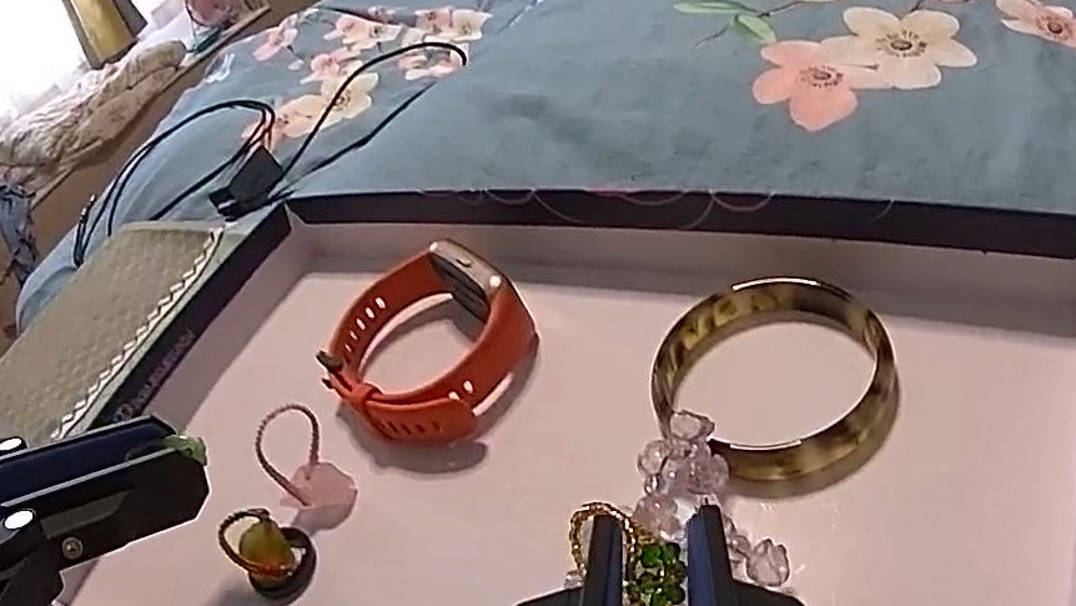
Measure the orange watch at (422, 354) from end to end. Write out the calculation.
Real size ≈ 5.9 cm
Opposite edges: (371, 429), (486, 263)
Size in the image = sqrt((486 - 371)^2 + (429 - 263)^2) = 202 px
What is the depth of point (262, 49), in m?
0.938
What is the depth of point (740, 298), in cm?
21.1
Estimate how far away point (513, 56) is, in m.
0.519
